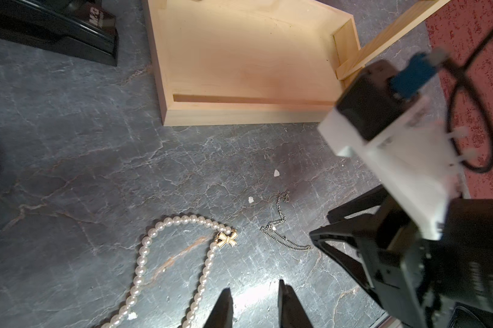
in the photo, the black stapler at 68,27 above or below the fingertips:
Above.
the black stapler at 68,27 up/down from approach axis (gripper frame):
Up by 11.5 centimetres.
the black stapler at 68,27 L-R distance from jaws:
Left by 13.8 centimetres.
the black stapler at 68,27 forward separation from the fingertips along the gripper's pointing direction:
11.9 centimetres.
